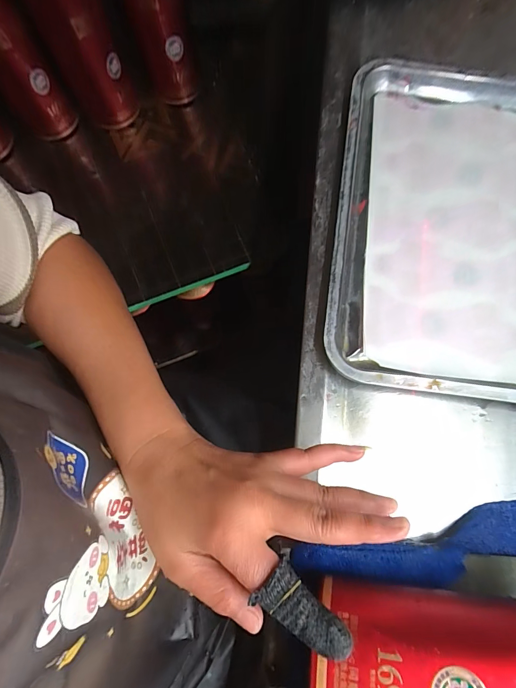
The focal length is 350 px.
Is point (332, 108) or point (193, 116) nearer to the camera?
point (332, 108)

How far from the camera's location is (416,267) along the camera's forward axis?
34.2 centimetres

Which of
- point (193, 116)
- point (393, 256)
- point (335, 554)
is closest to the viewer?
point (335, 554)

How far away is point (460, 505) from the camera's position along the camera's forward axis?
273 millimetres

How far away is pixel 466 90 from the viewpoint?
407 mm

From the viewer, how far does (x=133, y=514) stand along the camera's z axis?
0.228 meters

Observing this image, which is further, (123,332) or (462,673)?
(123,332)

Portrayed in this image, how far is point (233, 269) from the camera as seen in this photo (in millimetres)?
521

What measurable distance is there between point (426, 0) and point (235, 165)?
0.289 m

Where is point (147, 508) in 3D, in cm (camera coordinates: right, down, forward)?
(-6.6, 10.2, 20.1)

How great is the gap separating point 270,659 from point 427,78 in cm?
56.9

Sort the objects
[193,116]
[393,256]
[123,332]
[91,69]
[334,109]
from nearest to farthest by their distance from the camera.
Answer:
[123,332]
[393,256]
[334,109]
[91,69]
[193,116]

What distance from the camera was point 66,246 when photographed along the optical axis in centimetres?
30.3

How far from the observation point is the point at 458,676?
5.45 inches

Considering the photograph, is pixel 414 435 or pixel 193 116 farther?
pixel 193 116

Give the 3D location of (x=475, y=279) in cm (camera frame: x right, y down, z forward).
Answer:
(21.1, -5.6, 33.5)

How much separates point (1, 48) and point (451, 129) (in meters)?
0.555

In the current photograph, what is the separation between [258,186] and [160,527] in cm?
50.7

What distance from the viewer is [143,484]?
0.685 feet

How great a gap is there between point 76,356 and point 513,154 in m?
0.461

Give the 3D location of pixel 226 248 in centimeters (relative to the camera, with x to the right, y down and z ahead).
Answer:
(-4.1, -12.7, 54.3)

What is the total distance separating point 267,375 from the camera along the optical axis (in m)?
0.720

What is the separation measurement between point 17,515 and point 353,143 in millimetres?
404
